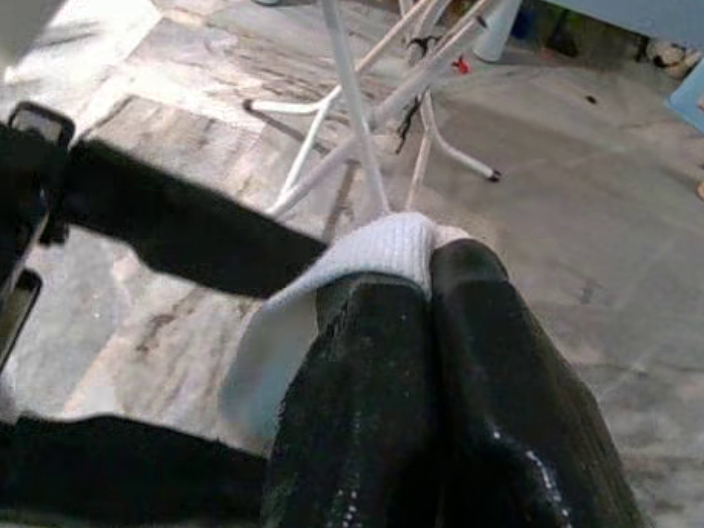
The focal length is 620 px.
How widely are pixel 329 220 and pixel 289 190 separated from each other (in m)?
0.17

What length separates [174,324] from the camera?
1.02 metres

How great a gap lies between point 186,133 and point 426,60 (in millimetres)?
626

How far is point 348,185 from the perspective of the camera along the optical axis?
51.11 inches

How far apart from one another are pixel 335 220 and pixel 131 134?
450 millimetres

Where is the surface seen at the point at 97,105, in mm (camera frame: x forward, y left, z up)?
(1280, 525, 327)

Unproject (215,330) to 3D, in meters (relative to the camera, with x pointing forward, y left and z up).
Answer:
(1.030, 0.225, -0.110)

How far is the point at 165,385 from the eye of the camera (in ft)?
3.14

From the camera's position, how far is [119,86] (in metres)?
1.33

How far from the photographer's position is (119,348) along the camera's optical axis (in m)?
0.98

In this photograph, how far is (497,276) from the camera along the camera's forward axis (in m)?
0.08

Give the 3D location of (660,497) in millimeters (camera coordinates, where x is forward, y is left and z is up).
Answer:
(984, -492, -373)

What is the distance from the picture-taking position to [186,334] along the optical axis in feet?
3.33

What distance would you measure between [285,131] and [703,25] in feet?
3.12

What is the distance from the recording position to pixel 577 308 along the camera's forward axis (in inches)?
47.34

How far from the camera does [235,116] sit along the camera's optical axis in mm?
1347
